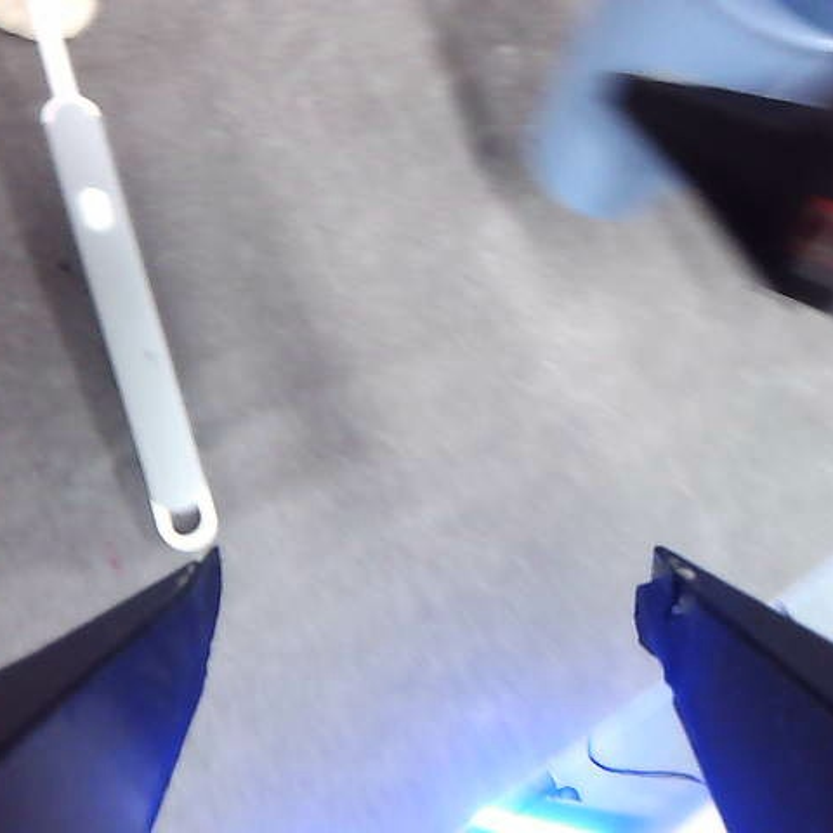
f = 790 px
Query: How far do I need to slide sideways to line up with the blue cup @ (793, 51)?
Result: 10.1cm to the right
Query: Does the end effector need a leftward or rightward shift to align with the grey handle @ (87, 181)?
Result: left
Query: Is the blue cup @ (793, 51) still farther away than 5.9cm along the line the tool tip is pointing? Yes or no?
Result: yes
